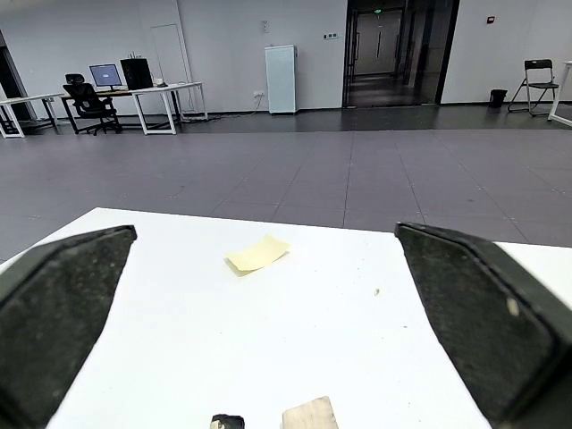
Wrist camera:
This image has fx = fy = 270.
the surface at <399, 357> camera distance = 0.252m
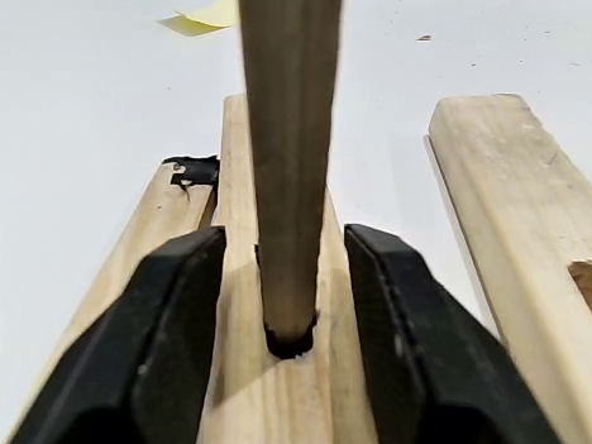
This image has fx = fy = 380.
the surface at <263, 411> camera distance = 0.080m
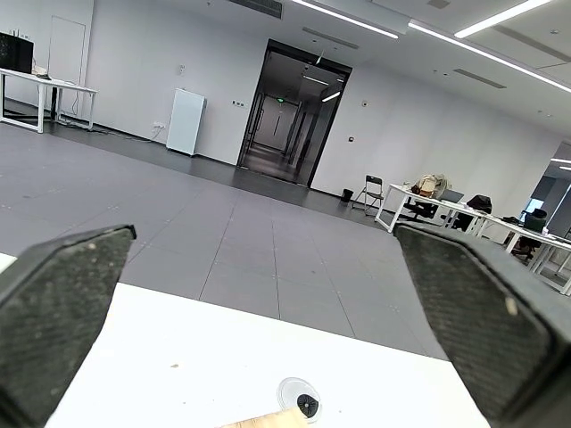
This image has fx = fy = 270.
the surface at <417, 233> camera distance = 0.082m
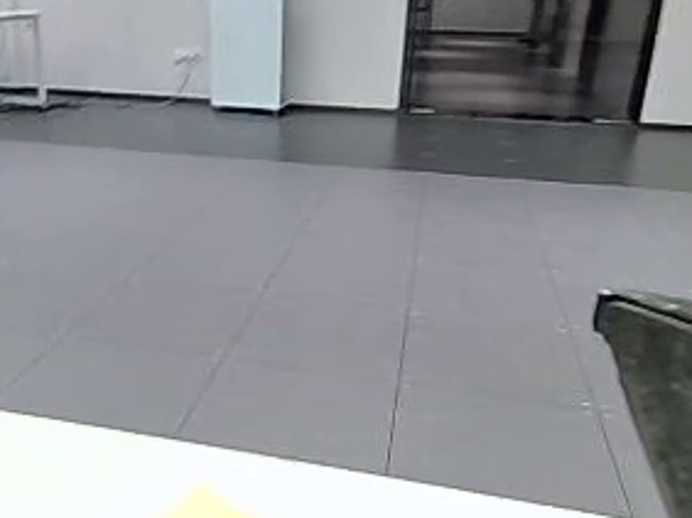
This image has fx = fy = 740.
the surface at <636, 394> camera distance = 0.092m
